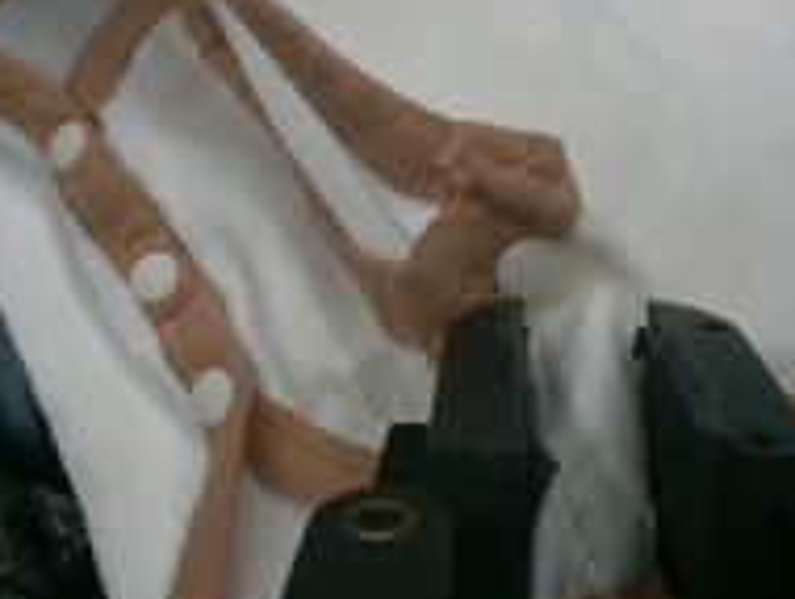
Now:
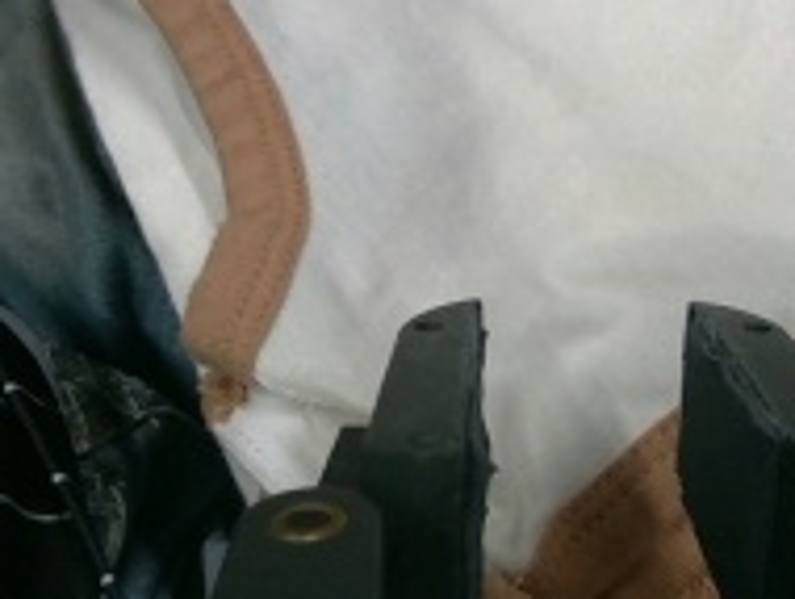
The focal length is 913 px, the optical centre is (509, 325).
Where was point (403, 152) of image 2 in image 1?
[305, 294]
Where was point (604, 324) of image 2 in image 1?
hidden
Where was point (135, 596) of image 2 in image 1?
out of view
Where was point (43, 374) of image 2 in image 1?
out of view
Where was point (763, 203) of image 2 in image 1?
hidden
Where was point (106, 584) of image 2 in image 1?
out of view
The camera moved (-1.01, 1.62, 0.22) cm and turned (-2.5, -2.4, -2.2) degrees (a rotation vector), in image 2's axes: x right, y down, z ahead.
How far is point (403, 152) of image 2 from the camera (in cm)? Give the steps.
In image 1: (305, 294)
Lens distortion: small
Corrected for the turn = (305, 294) rotated by (2.5, 2.4, 2.2) degrees = (346, 247)
Disparity in y = 247 - 152 = 95 px
Pixels from centre = 247 - 325 = -78 px
Depth = (focal length × move down - pixels from centre × move ahead) / disparity = (913 × 1.62 - (-78) × 0.22) / 95 = (1479.06 - (-17.16)) / 95 = 1496.22 / 95 = 15.7 cm
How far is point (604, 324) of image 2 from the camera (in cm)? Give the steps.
In image 1: hidden, so can't triangulate
Estimated depth ≈ 13.9 cm
